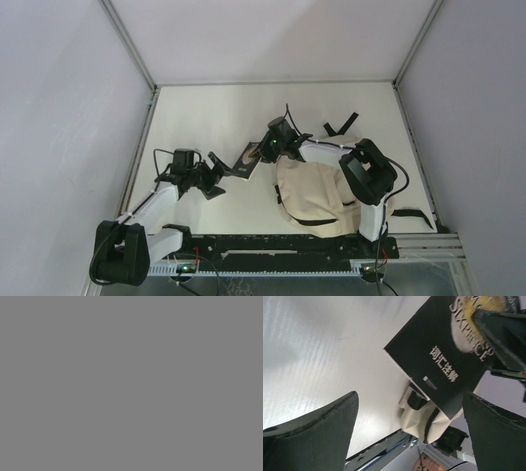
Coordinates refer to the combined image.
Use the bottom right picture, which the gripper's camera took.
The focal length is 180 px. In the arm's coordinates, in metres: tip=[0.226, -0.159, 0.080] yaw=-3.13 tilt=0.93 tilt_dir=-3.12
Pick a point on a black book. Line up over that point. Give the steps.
Black book: pixel (443, 355)
Spot straight below the gripper: (351, 357)
Error right in the image ≈ 0.042 m
Error up in the image ≈ 0.015 m
Image right, in the arm's axes = (cos(yaw), sin(yaw)) = (cos(-3.13), sin(-3.13)) = (-1.000, -0.012)
Image up, in the arm's axes = (-sin(yaw), cos(yaw)) = (0.012, -1.000)
Move = error right × image right + error up × image up = 0.042 × (-1.000, -0.012) + 0.015 × (0.012, -1.000) = (-0.042, -0.016) m
Target = tip + move = (0.226, -0.159) + (-0.042, -0.016) = (0.184, -0.175) m
Distance to move = √((-0.042)² + (-0.016)²) = 0.045 m
Already lined up (within 0.02 m)? 0.045 ≥ 0.02, so no
